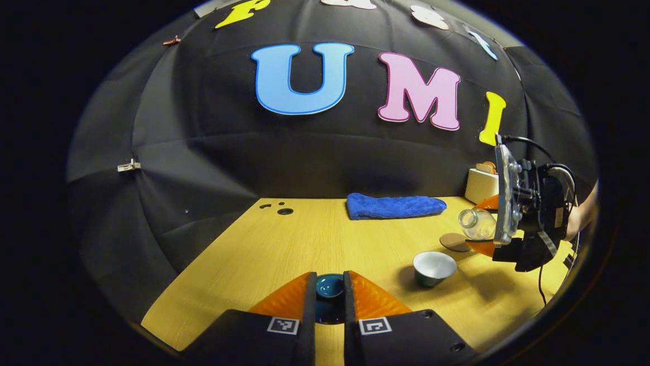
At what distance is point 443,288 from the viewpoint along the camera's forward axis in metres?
0.204

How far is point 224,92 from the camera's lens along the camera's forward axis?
45.8cm

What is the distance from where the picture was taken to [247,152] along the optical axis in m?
0.565

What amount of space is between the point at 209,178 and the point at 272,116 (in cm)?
34.8

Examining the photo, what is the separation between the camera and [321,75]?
461mm

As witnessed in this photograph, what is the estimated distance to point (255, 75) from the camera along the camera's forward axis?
1.457 feet

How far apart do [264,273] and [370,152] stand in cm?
51.2

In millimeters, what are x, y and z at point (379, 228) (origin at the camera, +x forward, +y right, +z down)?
(455, 149, 140)

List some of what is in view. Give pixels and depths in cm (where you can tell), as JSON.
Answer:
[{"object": "round coaster", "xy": [454, 242], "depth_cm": 34.0}, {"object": "bottle", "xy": [476, 223]}, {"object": "dark blue teacup lid", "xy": [329, 284]}, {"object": "blue towel", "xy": [395, 205], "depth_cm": 58.5}, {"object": "wooden table", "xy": [303, 239], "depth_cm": 40.1}, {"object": "white toaster", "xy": [480, 183]}]

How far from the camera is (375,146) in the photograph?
1.886 feet

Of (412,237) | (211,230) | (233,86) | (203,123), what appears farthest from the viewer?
(211,230)

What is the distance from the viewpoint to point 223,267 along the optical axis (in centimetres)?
26.6

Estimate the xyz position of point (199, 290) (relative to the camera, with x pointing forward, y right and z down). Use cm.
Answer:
(18.5, -21.3, 20.1)

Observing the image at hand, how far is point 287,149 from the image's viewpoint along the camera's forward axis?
0.570 m

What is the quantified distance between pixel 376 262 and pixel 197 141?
713 millimetres

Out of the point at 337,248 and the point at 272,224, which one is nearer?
the point at 337,248

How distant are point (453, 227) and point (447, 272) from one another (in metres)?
0.291
